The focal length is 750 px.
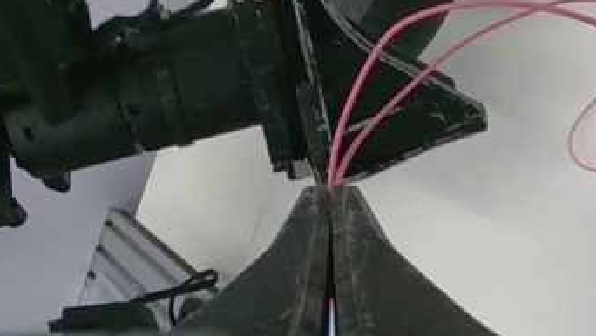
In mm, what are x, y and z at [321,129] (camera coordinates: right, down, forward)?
(9, -18, 317)

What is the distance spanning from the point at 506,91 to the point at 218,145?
31.8 cm

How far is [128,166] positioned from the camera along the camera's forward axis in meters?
0.84

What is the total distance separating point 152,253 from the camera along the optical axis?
0.75 m

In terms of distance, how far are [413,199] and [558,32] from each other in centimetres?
14.3

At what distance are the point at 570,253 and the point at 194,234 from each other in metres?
0.39

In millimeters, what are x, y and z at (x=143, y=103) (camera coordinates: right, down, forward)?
(-67, -29, 321)

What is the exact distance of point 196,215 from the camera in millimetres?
702

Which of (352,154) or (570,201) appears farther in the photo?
(570,201)

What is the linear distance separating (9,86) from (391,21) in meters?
0.28

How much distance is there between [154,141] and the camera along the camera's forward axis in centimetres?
33.4

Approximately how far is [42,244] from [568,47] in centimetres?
61.1

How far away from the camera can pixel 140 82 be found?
0.32 metres

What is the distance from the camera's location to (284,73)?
315mm

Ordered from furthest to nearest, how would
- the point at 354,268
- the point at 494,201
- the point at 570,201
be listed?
1. the point at 494,201
2. the point at 570,201
3. the point at 354,268

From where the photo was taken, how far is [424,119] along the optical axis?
336mm

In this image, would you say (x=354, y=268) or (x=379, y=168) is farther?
(x=379, y=168)

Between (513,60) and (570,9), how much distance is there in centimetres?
4.7

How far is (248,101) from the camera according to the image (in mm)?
325

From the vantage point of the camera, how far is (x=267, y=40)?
0.31m

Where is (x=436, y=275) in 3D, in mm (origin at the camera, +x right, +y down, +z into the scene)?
(86, 66, 469)

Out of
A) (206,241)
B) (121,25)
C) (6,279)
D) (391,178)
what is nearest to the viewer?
(121,25)
